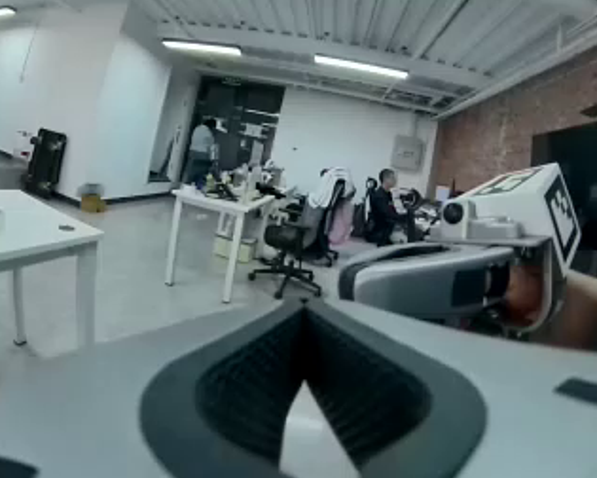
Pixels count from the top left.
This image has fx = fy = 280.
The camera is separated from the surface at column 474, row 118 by 3.60 metres.
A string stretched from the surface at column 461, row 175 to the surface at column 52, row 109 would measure 6.46 metres.
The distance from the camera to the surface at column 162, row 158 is 5.20 metres.
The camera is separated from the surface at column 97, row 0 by 2.86 metres.
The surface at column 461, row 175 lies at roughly 4.00 metres from the camera.
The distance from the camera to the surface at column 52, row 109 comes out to 3.28 metres.
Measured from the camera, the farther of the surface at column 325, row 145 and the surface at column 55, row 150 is the surface at column 325, row 145.
